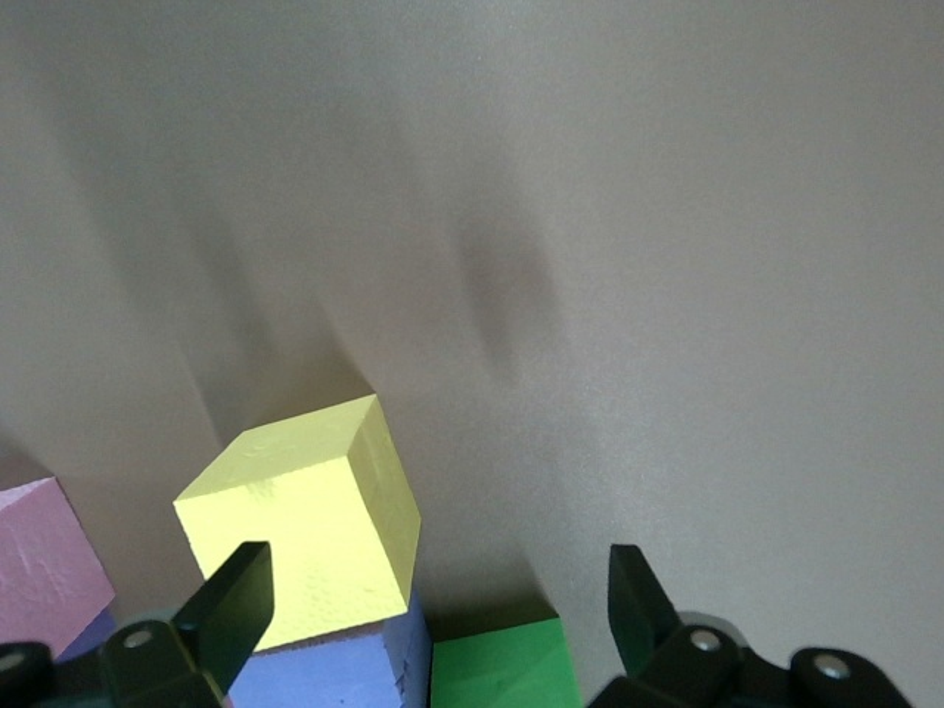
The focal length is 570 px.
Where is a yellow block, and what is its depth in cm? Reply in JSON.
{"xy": [313, 486], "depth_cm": 17.6}
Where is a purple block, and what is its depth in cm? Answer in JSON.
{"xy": [375, 664], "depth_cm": 19.4}
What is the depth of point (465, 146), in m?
0.21
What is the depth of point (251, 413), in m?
0.23
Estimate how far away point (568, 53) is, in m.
0.20
